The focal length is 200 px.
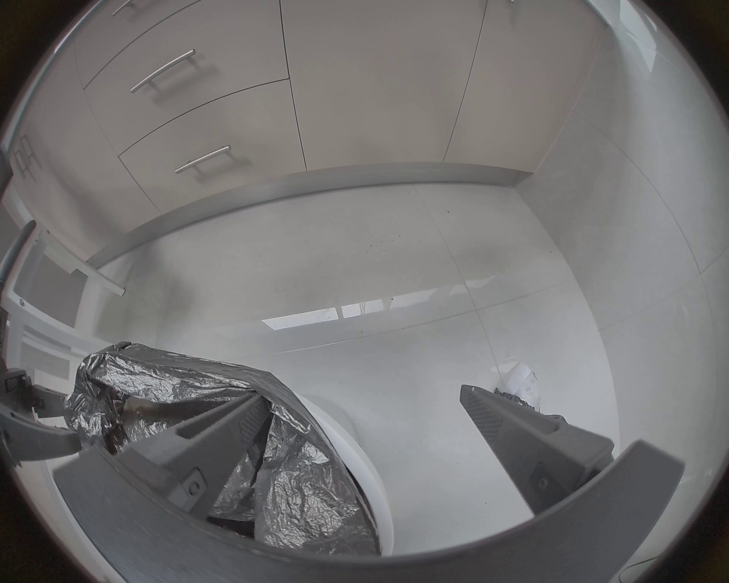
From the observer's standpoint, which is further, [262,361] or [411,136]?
[411,136]

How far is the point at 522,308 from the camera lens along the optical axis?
41.7 centimetres

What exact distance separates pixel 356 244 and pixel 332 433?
426mm

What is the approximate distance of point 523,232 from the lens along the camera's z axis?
20.99 inches

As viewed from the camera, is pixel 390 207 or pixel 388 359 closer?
pixel 388 359

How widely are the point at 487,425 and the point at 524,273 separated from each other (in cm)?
57.2

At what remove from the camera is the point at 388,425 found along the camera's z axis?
31.4cm

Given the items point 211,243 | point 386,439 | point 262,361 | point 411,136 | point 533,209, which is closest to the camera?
point 386,439

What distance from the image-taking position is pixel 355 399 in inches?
13.08

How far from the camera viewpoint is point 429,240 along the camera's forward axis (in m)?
0.49

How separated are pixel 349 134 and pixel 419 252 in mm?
327

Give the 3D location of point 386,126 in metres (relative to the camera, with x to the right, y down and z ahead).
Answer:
(0.049, -0.379, 0.372)

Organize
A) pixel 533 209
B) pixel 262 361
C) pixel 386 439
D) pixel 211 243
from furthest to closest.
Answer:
pixel 533 209 > pixel 211 243 > pixel 262 361 > pixel 386 439

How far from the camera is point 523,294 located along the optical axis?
0.43 m

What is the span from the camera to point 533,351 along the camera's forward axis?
14.61 inches

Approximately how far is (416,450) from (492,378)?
21.2 cm

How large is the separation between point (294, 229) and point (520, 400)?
0.64m

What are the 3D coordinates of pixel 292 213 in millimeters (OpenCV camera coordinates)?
(-206, -223, 523)

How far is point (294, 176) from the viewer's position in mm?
478

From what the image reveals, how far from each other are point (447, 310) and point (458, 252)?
0.17 metres

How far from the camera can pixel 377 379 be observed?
0.35m

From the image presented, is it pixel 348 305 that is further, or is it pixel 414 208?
pixel 414 208

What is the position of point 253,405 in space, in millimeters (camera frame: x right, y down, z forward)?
(-46, 47, 67)
